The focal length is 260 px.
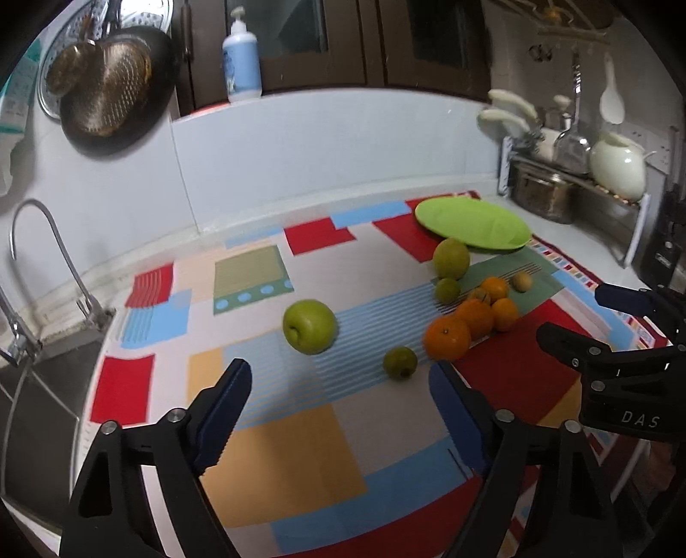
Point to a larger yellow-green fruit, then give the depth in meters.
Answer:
(450,259), 0.291 meters

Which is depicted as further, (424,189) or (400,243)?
(424,189)

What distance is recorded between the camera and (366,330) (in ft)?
0.853

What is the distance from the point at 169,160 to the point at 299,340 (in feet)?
1.179

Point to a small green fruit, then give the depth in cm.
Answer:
(400, 363), 19.9 cm

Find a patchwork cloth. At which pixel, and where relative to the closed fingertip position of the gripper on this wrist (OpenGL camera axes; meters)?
(296, 442), offset (-0.032, -0.078, -0.042)

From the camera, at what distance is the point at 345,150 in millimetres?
425

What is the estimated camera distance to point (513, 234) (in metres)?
0.382

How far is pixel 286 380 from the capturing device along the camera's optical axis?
0.219m

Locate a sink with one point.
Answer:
(39, 386)

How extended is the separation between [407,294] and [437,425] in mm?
160

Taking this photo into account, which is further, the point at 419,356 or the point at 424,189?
the point at 424,189

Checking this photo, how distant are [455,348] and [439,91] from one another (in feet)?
1.958

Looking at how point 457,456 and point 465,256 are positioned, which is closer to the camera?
point 457,456

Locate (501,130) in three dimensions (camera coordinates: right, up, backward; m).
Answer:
(0.421, 0.420, -0.498)

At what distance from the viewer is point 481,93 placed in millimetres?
485

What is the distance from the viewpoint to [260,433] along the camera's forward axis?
0.178 metres

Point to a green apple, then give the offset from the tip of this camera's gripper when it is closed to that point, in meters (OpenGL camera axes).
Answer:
(310, 326), offset (-0.025, 0.005, -0.088)

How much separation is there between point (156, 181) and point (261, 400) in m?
0.380

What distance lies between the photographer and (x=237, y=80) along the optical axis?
0.294 meters

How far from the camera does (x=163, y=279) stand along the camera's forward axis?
0.367 meters

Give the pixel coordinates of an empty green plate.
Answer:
(474, 224)

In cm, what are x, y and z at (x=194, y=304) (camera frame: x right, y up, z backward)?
(-19.6, -1.8, -31.6)
